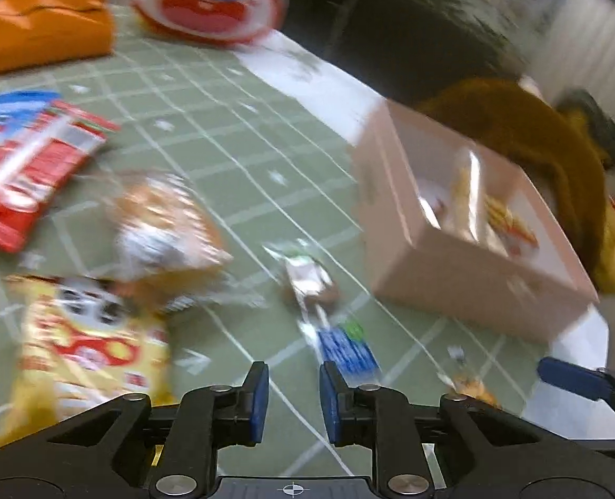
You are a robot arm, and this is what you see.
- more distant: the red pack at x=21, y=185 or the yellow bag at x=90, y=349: the red pack
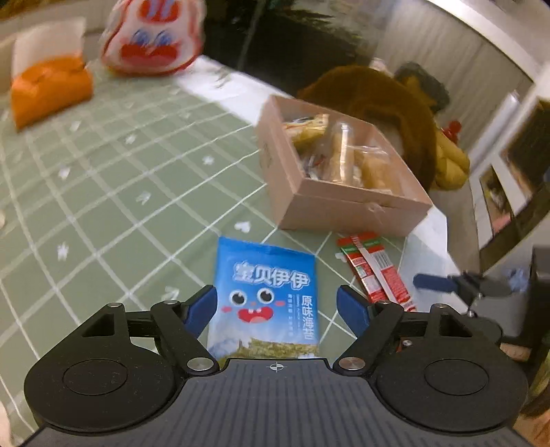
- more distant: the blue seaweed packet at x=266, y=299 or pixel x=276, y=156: pixel x=276, y=156
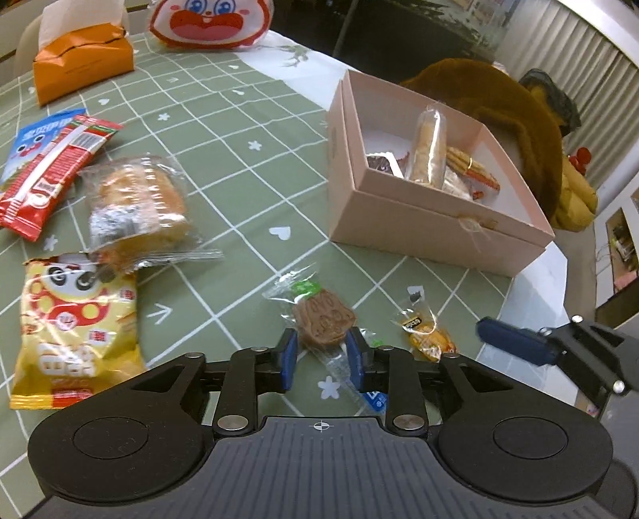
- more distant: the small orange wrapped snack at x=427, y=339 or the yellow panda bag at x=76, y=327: the small orange wrapped snack
